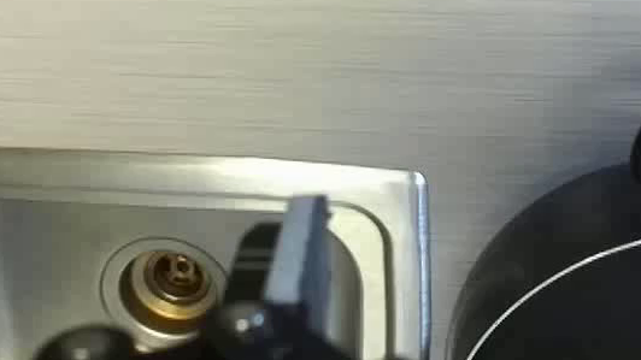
The range from the camera to pixel <534, 140> is 48 centimetres.
The distance between the lens and pixel <460, 71> is 47 centimetres.
The 3D distance between pixel <534, 140> and pixel <460, 71> comes to 6 centimetres.
Pixel <400, 23> has a depth from the camera of 47 centimetres.
The camera sees pixel <618, 69> at a depth of 46 centimetres.
Judging by eye, pixel <207, 246> is 76 centimetres from the camera.
In this image, the depth of pixel <116, 48> is roughly 51 centimetres.
